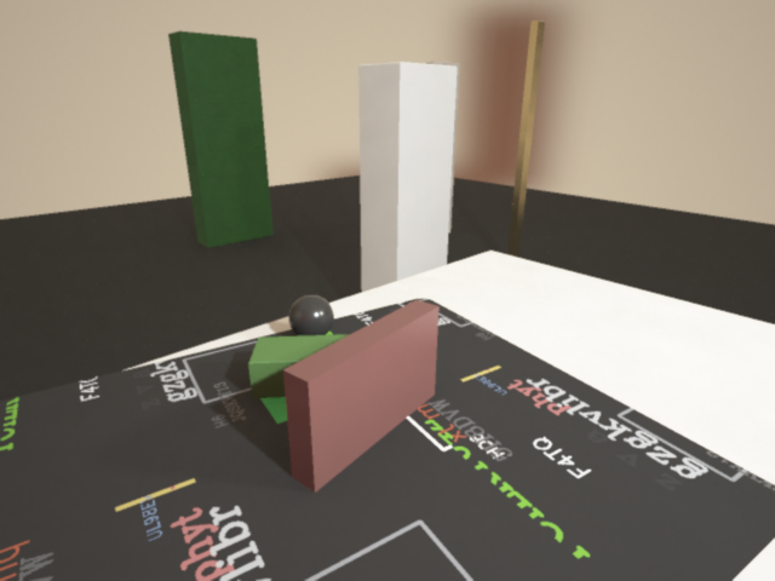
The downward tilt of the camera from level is 22°.
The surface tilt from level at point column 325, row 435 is 90°.
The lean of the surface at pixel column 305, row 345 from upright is 90°.
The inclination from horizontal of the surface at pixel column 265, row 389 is 90°.
